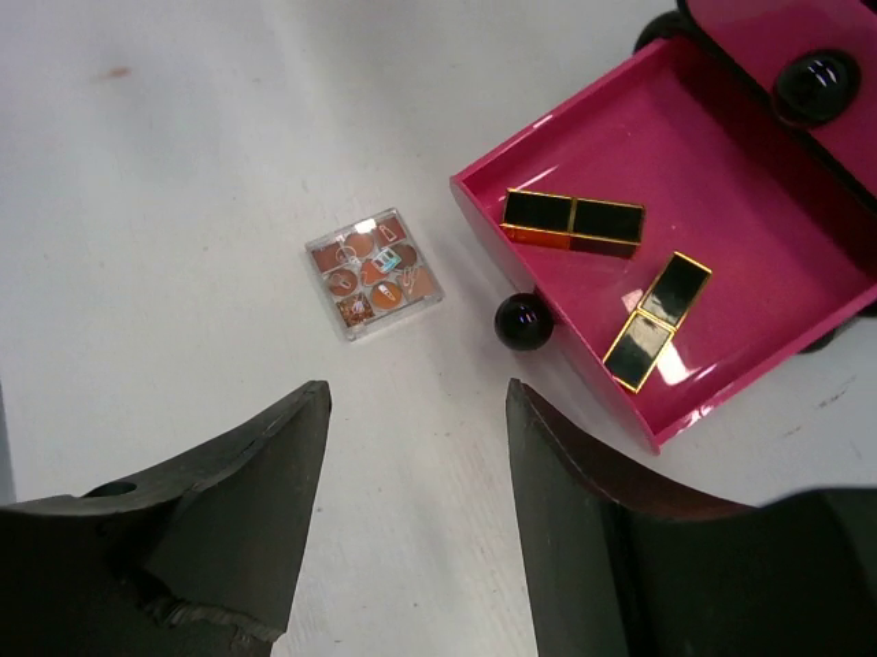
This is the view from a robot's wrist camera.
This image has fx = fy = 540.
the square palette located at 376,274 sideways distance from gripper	Left 0.035 meters
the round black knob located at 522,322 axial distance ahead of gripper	0.094 meters
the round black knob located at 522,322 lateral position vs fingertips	Right 0.047 meters
